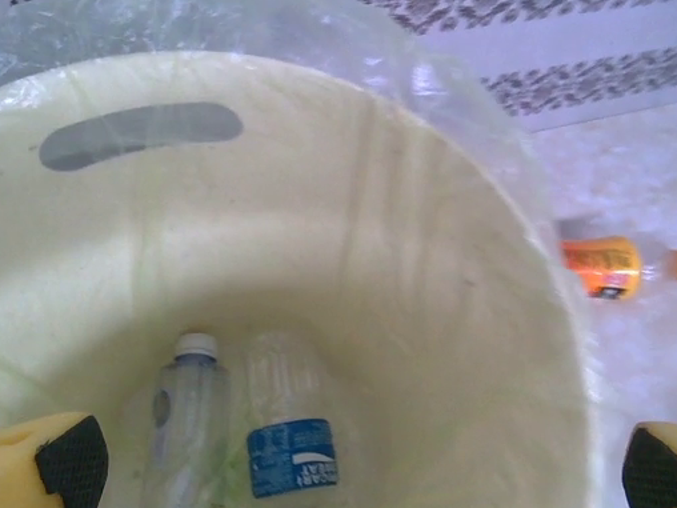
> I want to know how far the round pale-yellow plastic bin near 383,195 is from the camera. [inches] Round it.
It's about 10 inches away.
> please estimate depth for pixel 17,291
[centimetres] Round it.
25 centimetres from the camera.
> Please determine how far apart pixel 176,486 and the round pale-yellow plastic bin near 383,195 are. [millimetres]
277 millimetres or so.
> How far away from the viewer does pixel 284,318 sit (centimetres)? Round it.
That's 41 centimetres.
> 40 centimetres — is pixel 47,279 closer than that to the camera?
Yes
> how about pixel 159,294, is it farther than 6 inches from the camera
Yes
